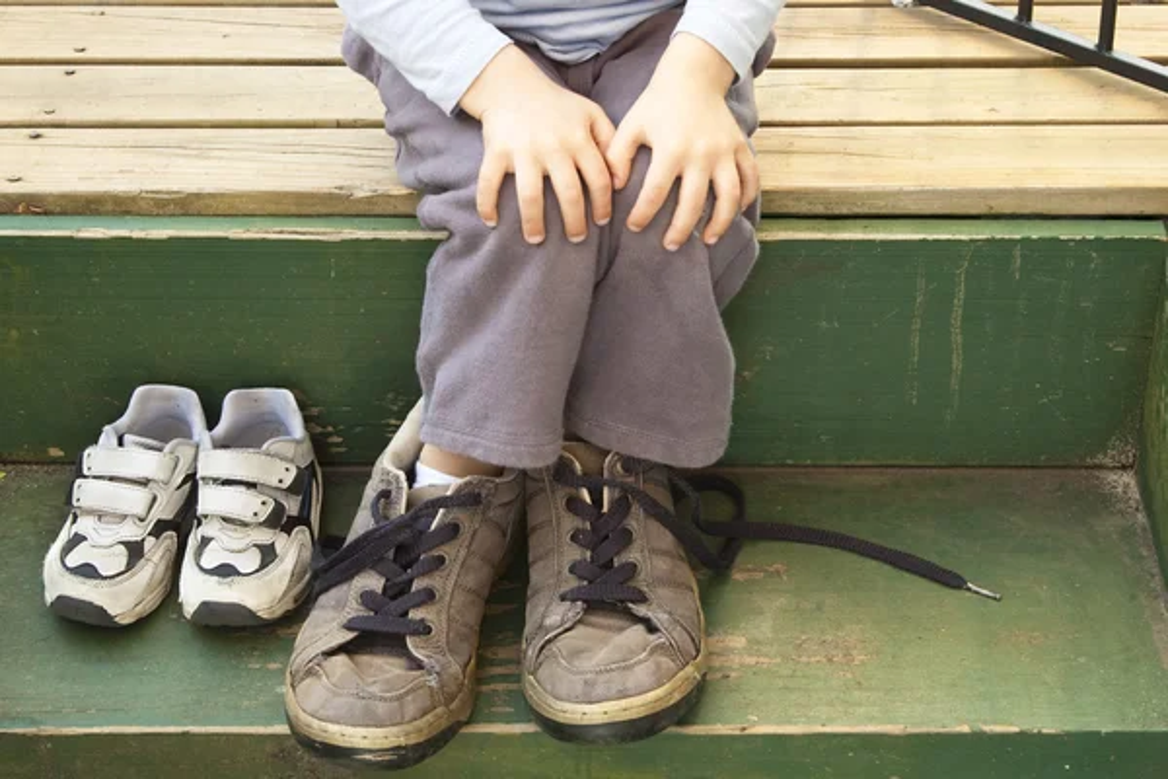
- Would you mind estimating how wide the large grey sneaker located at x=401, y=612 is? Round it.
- 0.1 meters
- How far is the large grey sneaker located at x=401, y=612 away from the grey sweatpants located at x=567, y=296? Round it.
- 0.2 meters
